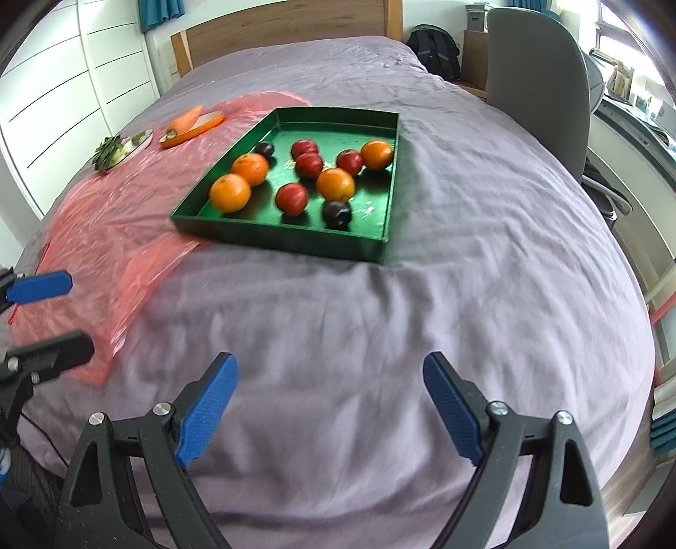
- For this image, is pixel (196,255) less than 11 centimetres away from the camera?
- no
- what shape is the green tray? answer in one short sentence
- the green tray is rectangular with raised sides.
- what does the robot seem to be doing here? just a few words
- sorting fruit and vegetables
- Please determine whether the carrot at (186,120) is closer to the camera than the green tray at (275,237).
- no
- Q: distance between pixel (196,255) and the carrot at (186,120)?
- 47.9 centimetres
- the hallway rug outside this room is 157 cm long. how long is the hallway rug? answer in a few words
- 157 cm long
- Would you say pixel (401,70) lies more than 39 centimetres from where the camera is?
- yes
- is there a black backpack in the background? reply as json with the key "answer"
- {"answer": "yes"}
